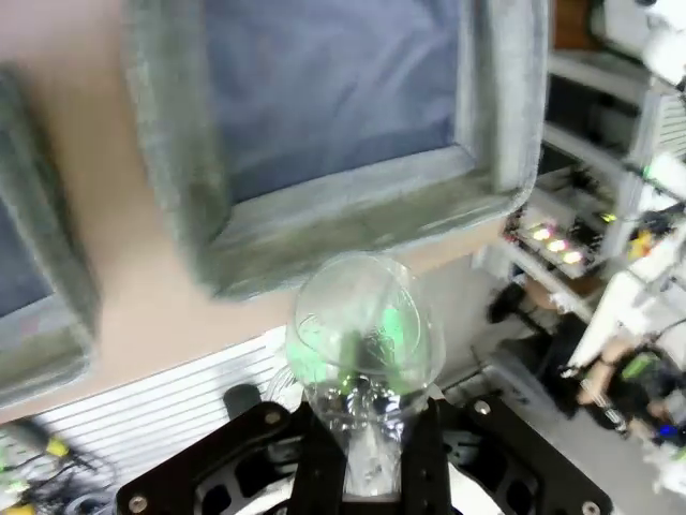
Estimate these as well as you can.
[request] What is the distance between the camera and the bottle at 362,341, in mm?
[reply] around 105 millimeters
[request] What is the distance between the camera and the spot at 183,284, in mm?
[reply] around 322 millimeters
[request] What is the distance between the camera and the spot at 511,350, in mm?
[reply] around 2349 millimeters
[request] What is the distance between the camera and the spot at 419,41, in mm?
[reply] around 274 millimeters
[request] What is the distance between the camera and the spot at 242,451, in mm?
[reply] around 89 millimeters
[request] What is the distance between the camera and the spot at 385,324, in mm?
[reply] around 109 millimeters
